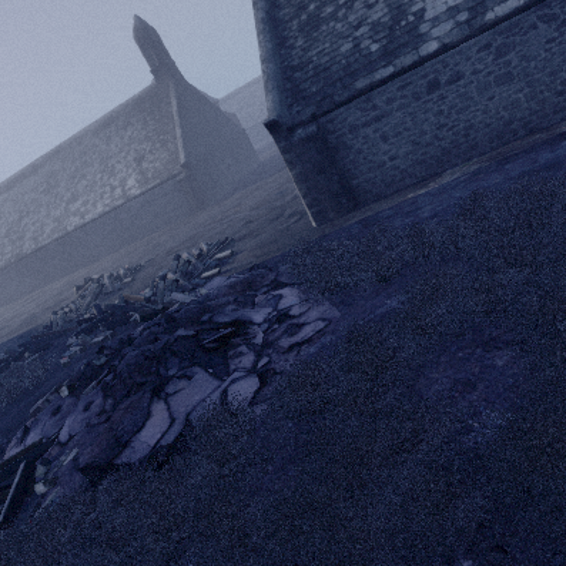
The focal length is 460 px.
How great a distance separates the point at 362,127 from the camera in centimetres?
1264

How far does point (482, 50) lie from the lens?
11.3 metres

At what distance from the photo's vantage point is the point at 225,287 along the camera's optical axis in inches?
441

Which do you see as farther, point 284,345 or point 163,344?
point 163,344

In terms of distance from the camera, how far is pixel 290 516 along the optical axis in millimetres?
3977

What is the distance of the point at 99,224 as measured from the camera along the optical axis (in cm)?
3497

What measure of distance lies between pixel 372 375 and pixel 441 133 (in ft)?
29.2

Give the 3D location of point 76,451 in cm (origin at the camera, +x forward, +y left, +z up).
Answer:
(803, 362, -298)

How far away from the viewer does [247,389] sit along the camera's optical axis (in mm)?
6796

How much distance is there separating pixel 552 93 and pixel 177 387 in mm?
11234

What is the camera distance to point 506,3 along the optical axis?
10744 mm

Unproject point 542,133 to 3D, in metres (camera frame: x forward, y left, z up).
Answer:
(11.31, -6.48, 3.70)

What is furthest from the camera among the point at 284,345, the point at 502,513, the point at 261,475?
the point at 284,345

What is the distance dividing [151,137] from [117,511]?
106 ft

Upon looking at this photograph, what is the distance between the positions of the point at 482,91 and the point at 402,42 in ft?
7.86

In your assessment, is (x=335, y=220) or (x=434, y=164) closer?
(x=434, y=164)

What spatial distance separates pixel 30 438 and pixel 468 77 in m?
13.0

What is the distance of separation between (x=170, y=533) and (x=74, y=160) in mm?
38733

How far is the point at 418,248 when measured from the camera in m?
8.16

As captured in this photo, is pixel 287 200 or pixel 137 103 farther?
pixel 137 103

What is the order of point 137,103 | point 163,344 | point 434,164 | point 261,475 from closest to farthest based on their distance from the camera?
point 261,475
point 163,344
point 434,164
point 137,103

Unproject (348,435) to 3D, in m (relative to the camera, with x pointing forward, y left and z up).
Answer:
(4.56, -0.68, -1.57)

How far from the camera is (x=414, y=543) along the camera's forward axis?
3.53m
